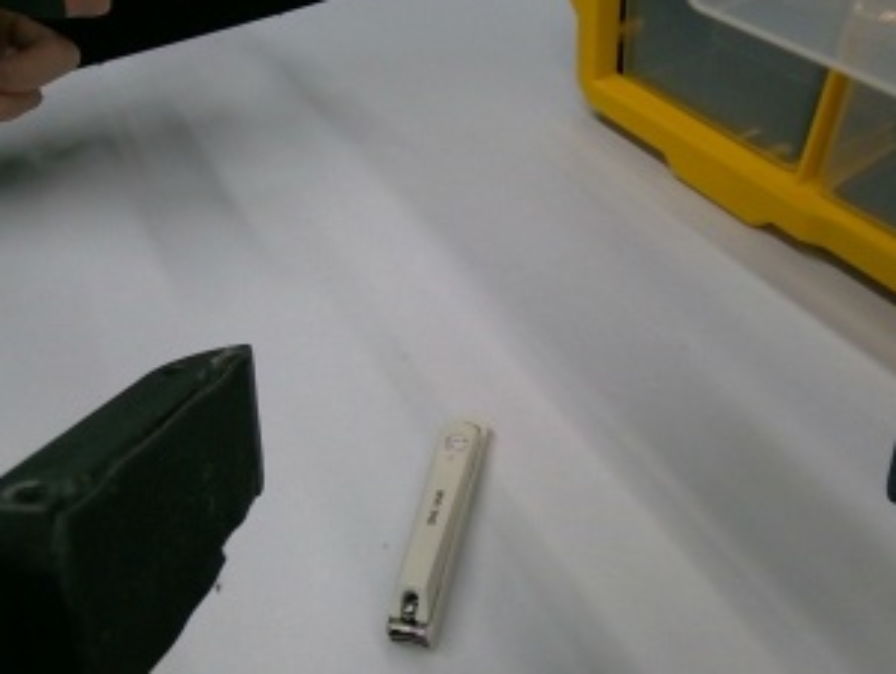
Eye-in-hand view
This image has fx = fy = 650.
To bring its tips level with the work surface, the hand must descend 9.9 cm.
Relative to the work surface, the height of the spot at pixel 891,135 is 5.6 cm.
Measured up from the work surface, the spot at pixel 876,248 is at 2.1 cm.
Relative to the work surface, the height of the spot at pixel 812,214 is 2.1 cm.
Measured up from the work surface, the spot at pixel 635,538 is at 0.0 cm.
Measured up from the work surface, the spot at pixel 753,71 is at 5.5 cm.
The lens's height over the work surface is 18.6 cm.
